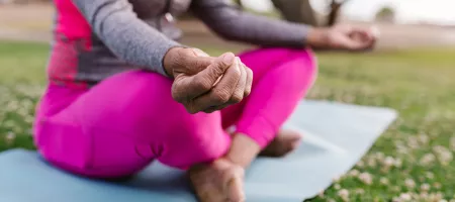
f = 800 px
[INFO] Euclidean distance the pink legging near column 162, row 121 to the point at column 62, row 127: 1.1 feet
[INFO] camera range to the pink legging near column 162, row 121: 6.0 feet
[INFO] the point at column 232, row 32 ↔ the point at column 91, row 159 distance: 2.0 feet
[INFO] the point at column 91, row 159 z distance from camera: 6.6 feet
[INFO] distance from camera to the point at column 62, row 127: 6.7 feet
